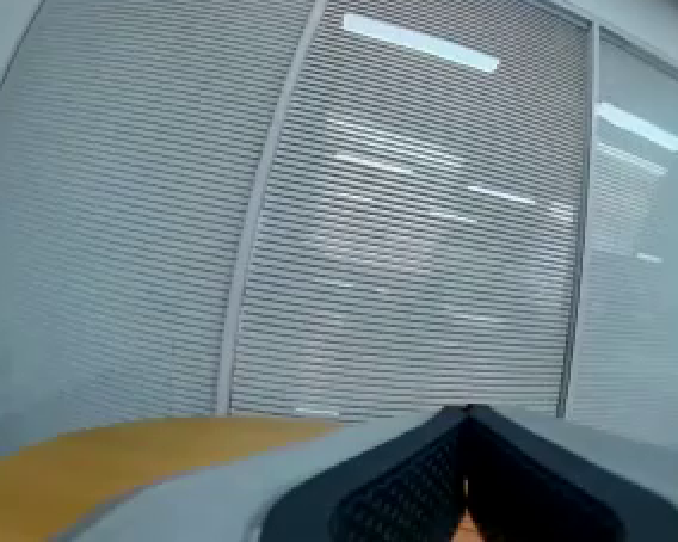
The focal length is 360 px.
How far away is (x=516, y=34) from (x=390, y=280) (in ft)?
3.51

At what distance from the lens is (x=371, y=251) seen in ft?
3.57

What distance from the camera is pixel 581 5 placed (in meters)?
1.10

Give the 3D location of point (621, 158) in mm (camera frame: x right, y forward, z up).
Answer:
(1108, 1090, 452)

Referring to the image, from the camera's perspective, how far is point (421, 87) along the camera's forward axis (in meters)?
1.09

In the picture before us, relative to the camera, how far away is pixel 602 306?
1084 mm

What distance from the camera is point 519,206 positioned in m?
1.09

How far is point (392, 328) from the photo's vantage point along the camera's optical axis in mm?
1086

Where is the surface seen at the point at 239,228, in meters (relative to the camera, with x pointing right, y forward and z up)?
(-0.288, 1.090, 0.120)

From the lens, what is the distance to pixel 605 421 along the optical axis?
42.51 inches

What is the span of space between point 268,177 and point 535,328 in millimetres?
985

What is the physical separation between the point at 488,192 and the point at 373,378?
698 millimetres

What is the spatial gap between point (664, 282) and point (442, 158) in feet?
3.60

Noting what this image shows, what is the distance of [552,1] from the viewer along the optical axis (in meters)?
1.07

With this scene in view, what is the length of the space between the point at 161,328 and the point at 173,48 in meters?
0.87

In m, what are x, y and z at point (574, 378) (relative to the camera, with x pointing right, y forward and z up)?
(0.794, 1.066, -0.410)

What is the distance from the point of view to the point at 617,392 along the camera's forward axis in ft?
3.54

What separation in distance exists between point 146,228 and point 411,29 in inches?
42.01
